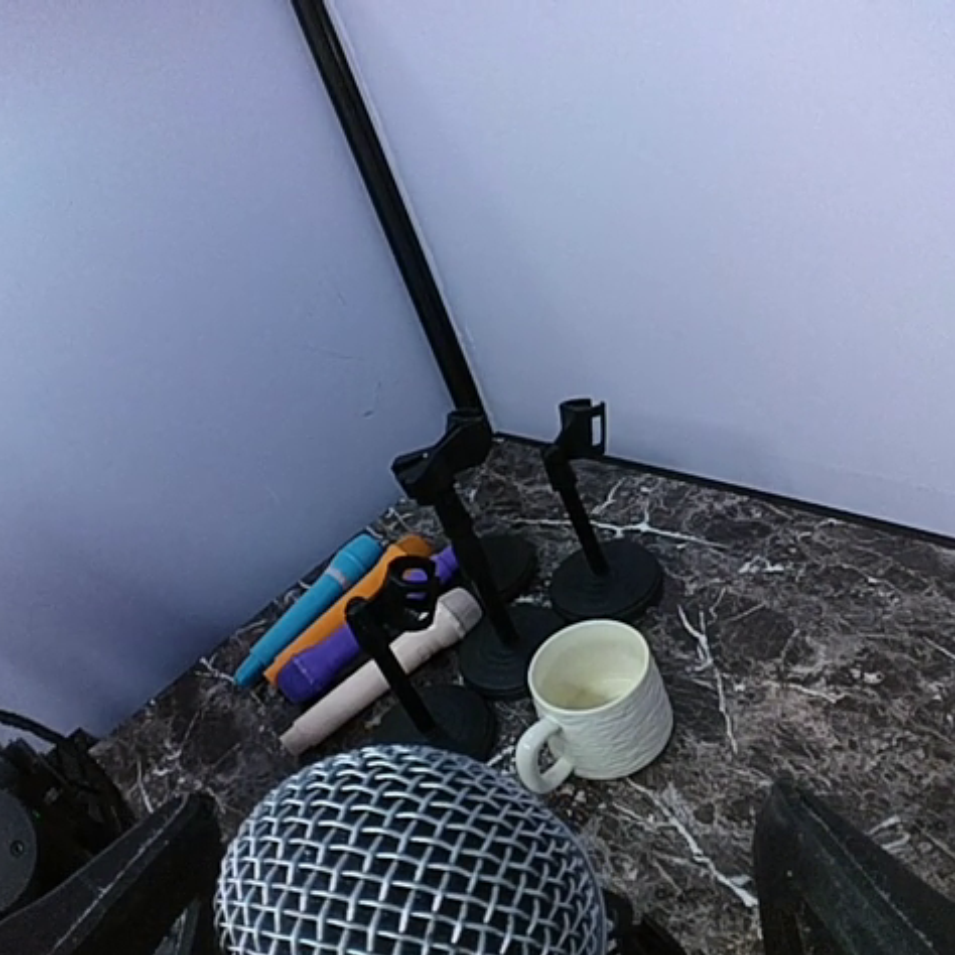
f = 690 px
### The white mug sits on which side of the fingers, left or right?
right

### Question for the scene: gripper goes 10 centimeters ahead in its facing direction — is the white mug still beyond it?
yes

